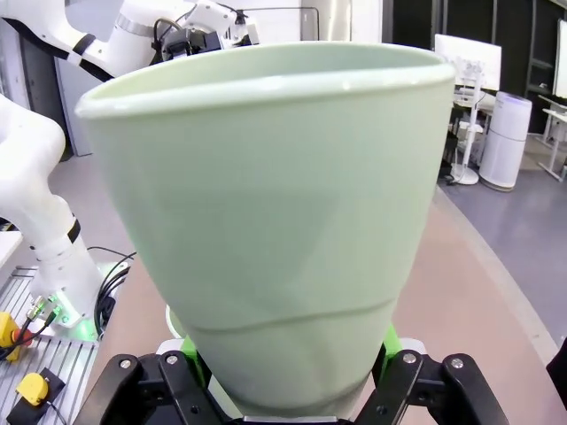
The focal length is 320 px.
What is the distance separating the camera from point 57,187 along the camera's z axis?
9.196ft

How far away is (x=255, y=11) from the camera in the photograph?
3127mm

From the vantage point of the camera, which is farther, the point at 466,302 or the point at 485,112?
the point at 485,112

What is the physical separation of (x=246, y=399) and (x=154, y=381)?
1.38 inches

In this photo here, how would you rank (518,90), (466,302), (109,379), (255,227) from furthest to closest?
1. (518,90)
2. (466,302)
3. (109,379)
4. (255,227)

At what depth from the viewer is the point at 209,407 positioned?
0.265 feet

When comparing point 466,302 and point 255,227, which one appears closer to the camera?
point 255,227

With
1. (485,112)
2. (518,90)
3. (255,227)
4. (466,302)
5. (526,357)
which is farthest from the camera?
(518,90)

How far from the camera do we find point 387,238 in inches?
2.68

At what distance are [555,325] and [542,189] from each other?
1934 millimetres

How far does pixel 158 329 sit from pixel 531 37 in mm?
5654

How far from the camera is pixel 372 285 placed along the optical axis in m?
0.07

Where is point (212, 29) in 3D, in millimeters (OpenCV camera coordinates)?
(-112, -294, 420)

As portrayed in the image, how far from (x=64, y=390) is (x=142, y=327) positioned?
25.8 centimetres

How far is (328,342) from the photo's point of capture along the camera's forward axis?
8.2cm

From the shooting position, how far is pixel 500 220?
209.4 cm

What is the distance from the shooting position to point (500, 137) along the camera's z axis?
2.26 metres

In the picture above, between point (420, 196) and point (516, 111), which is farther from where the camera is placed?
point (516, 111)

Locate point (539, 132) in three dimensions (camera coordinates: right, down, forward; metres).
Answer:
(4.313, -1.547, 4.111)

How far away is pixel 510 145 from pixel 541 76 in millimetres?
3066

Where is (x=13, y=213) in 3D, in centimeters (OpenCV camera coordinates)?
(-43.3, -1.5, 38.1)

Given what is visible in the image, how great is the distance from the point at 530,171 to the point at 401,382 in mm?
3975

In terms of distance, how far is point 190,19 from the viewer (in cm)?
39.7
